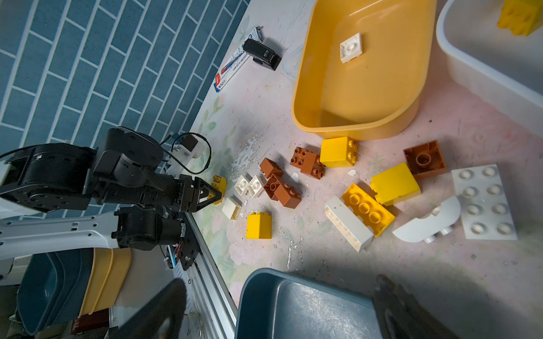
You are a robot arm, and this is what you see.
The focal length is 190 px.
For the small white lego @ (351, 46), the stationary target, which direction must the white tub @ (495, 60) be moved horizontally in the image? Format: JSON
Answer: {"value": "left"}
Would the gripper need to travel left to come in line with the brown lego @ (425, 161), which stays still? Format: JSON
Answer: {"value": false}
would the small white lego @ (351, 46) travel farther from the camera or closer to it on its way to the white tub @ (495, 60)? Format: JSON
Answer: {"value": "closer"}
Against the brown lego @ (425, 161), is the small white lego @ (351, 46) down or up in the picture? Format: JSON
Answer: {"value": "up"}
